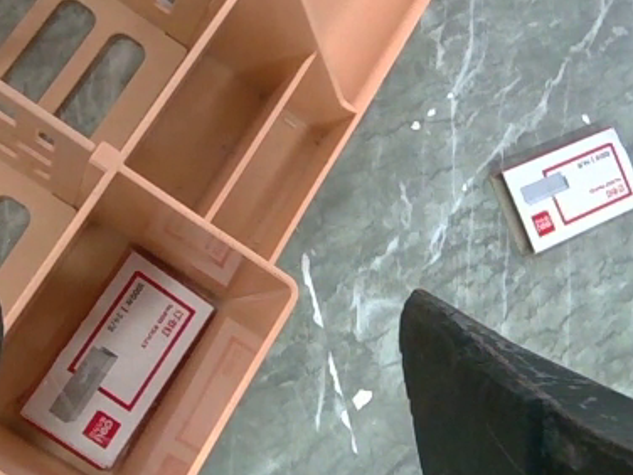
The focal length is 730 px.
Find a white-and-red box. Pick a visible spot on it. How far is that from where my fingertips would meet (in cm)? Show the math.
Where the fingertips would meet: at (197, 302), depth ~ 14.9 cm
White-and-red box: at (93, 398), depth ~ 25.4 cm
Ahead = object depth - fingertip depth = 25.4 - 14.9 = 10.5 cm
Right of the fingertips ~ -4.1 cm
Down from the fingertips ~ 4.6 cm
Straight-line distance = sqrt(ahead**2 + right**2 + down**2) = sqrt(10.5**2 + (-4.1)**2 + 4.6**2) = 12.2 cm
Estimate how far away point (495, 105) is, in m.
0.34
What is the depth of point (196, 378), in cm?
24.3
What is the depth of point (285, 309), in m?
0.20
